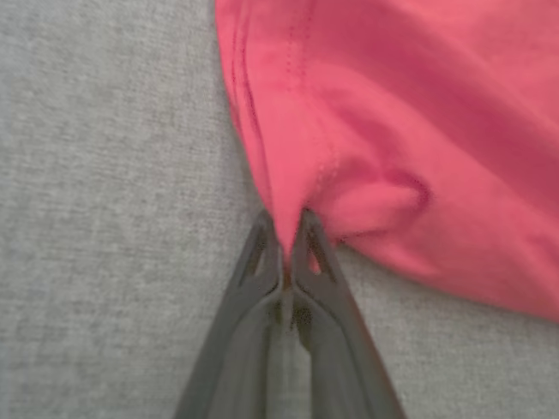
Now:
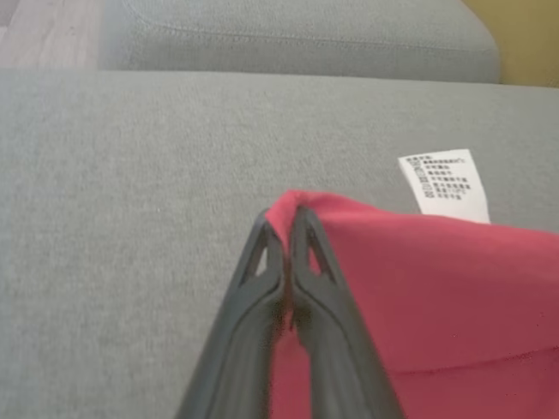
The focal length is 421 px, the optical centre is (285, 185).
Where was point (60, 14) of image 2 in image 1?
out of view
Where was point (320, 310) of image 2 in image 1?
on the gripper
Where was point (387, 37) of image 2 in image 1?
out of view
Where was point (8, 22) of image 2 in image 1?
out of view
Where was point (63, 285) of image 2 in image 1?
out of view
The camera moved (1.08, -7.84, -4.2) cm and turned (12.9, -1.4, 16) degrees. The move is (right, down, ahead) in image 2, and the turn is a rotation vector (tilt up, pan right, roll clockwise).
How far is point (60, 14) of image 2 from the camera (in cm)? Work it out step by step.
In image 1: out of view, so can't triangulate
Estimated depth ≈ 107.6 cm
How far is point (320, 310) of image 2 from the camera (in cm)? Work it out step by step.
In image 1: it moves with the camera, so can't triangulate
Estimated depth ≈ 7.4 cm
